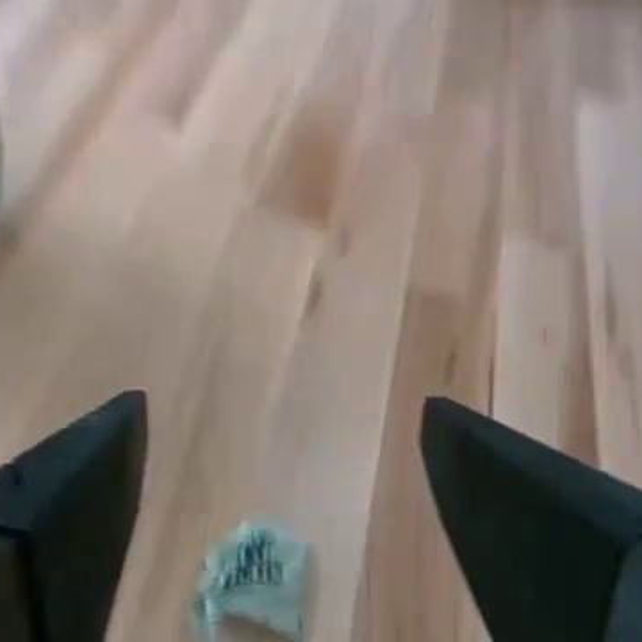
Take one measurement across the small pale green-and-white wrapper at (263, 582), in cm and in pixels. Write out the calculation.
Actual size: about 3.6 cm
Edges: (201, 578), (304, 585)
Apparent size = sqrt((304 - 201)^2 + (585 - 578)^2) = 103 px
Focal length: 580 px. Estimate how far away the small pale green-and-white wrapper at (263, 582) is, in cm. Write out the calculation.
Distance from the camera = focal length * actual size / apparent size = 580 * 3.6 / 103 = 20.3 cm
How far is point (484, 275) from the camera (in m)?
0.29
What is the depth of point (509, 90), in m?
0.37
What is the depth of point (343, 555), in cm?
20.8
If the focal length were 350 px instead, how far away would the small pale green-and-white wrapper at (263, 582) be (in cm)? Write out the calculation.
Distance from the camera = focal length * actual size / apparent size = 350 * 3.6 / 103 = 12.2 cm
